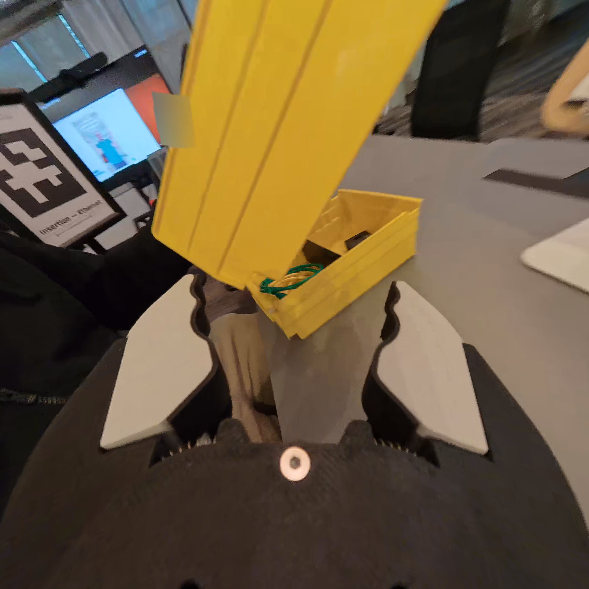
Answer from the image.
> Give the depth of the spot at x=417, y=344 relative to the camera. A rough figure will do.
~8 cm
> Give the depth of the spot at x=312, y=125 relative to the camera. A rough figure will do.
~14 cm
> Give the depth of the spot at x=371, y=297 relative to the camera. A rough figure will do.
~42 cm
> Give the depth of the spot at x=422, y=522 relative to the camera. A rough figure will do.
~4 cm
